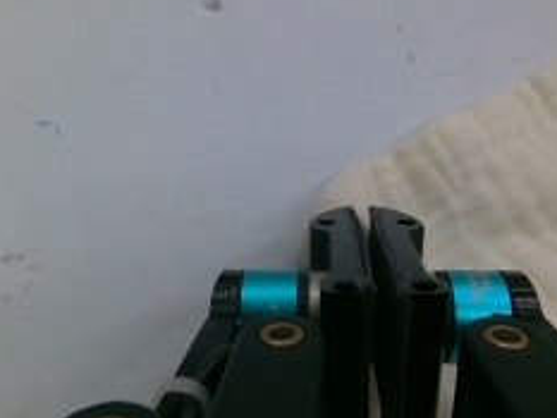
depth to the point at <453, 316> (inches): 3.1
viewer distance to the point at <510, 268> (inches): 4.5
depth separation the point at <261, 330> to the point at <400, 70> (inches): 2.9
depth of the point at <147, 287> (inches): 4.3
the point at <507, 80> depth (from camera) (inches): 5.7
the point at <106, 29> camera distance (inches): 5.8
